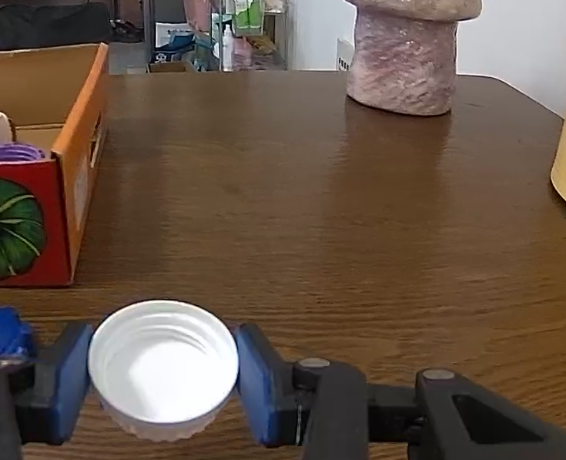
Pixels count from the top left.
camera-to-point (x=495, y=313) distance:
0.279 meters
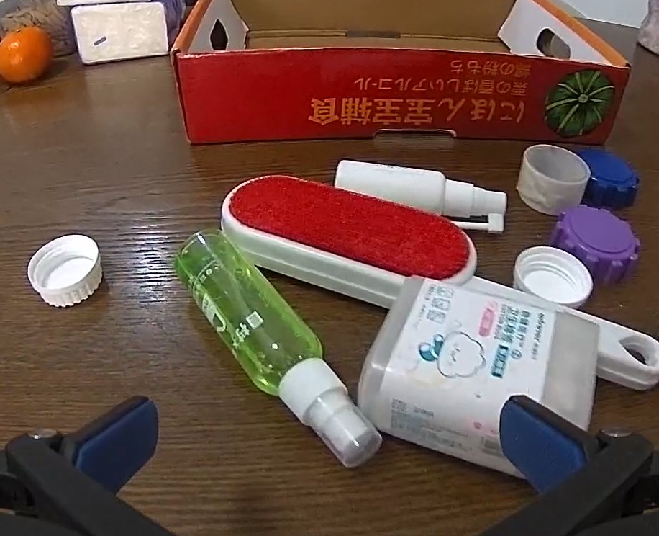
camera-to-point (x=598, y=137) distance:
0.379 meters
